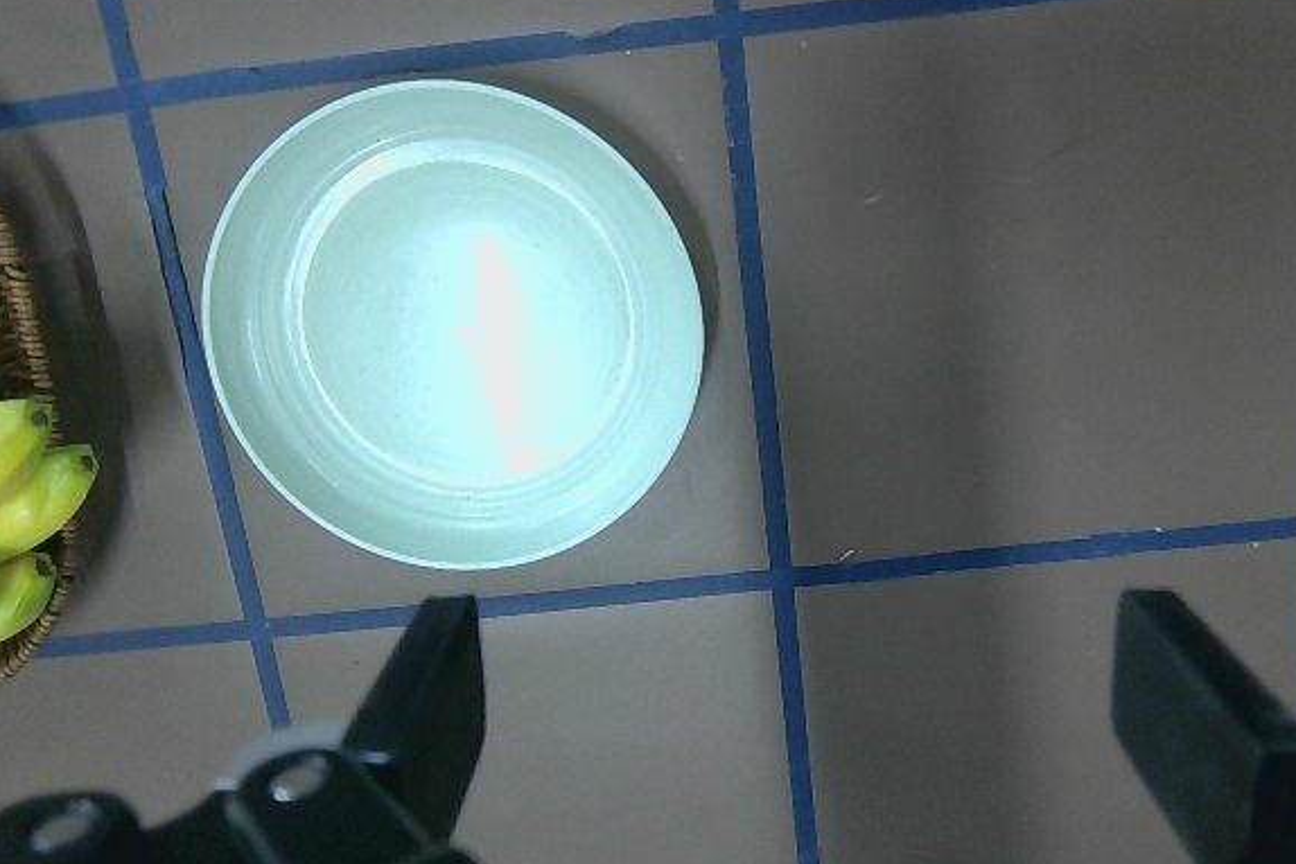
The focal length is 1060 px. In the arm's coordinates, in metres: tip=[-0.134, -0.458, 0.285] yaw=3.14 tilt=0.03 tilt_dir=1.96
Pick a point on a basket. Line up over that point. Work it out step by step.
Basket: at (12, 334)
Going straight down, the gripper lands at: (755, 292)
Gap right in the image ≈ -0.301 m
Gap up in the image ≈ -0.007 m
Image right, in the arm's axes = (cos(yaw), sin(yaw)) = (cos(3.14), sin(3.14)) = (-1.000, 0.002)
Image up, in the arm's axes = (-sin(yaw), cos(yaw)) = (-0.002, -1.000)
Move = gap right × image right + gap up × image up = -0.301 × (-1.000, 0.002) + (-0.007) × (-0.002, -1.000) = (0.301, 0.006) m
Target = tip + move = (-0.134, -0.458) + (0.301, 0.006) = (0.167, -0.452) m
Length of the move = √(0.301² + 0.006²) = 0.301 m
Lined up already (within 0.02 m)? 0.301 ≥ 0.02, so no
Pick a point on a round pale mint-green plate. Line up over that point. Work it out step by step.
Round pale mint-green plate: at (454, 312)
Going straight down, the gripper lands at: (755, 292)
Gap right in the image ≈ -0.124 m
Gap up in the image ≈ -0.004 m
Image right, in the arm's axes = (cos(yaw), sin(yaw)) = (cos(3.14), sin(3.14)) = (-1.000, 0.002)
Image up, in the arm's axes = (-sin(yaw), cos(yaw)) = (-0.002, -1.000)
Move = gap right × image right + gap up × image up = -0.124 × (-1.000, 0.002) + (-0.004) × (-0.002, -1.000) = (0.124, 0.004) m
Target = tip + move = (-0.134, -0.458) + (0.124, 0.004) = (-0.010, -0.454) m
Length of the move = √(0.124² + 0.004²) = 0.124 m
Lined up already (within 0.02 m)? 0.124 ≥ 0.02, so no
